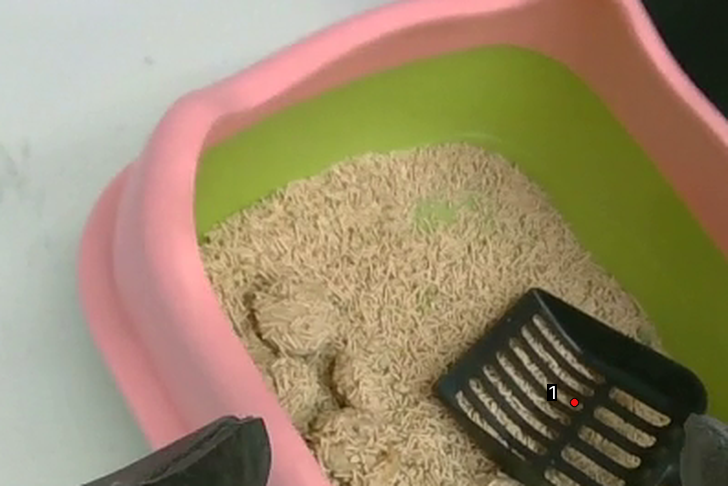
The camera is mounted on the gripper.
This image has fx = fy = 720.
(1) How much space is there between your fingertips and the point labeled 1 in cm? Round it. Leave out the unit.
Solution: 25
